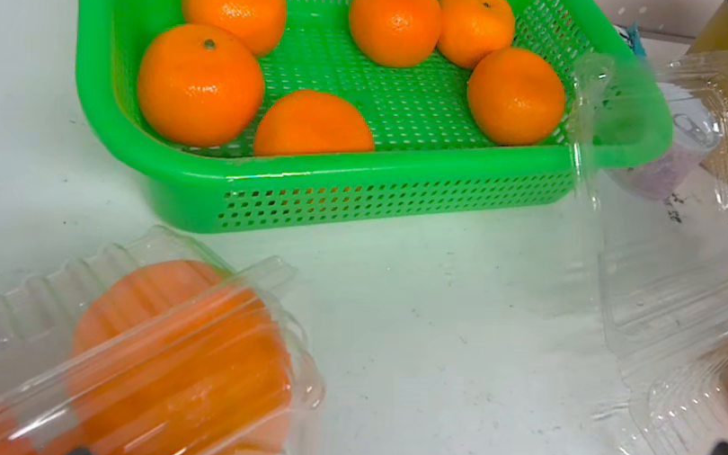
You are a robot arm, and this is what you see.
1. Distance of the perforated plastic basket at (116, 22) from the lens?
~321 mm
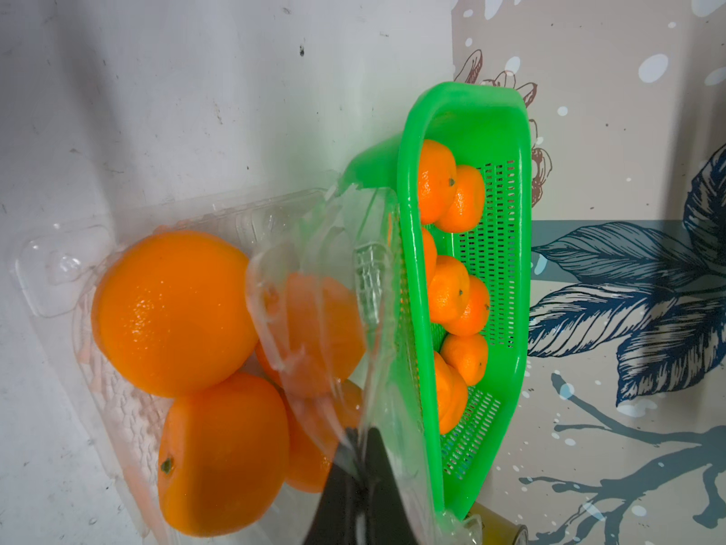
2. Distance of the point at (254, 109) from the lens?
~204 mm
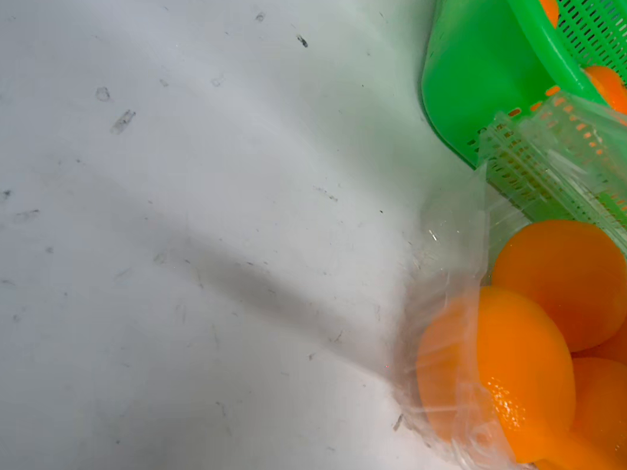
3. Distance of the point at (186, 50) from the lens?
~191 mm
